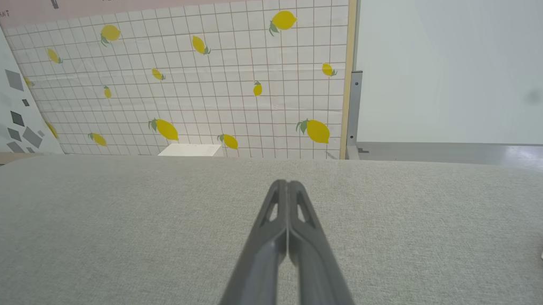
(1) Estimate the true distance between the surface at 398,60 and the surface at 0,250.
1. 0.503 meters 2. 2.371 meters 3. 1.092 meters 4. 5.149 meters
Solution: 3.
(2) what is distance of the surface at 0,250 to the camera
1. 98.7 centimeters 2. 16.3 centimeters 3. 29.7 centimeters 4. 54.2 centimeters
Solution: 3.
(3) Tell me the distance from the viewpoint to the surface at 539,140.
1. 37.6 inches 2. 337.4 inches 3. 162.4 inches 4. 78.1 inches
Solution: 1.
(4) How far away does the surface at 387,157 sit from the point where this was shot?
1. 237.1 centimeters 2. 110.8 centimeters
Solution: 2.
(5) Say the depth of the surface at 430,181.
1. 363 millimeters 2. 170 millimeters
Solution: 1.
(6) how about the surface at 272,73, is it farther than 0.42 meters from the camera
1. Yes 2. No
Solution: 1.
